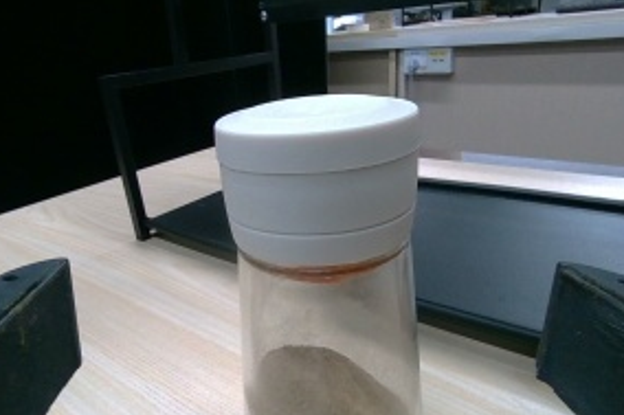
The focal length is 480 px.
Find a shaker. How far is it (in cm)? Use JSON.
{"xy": [326, 297], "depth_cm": 13.7}
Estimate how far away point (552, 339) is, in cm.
9.0
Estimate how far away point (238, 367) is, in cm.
26.6
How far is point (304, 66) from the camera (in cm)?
133.0
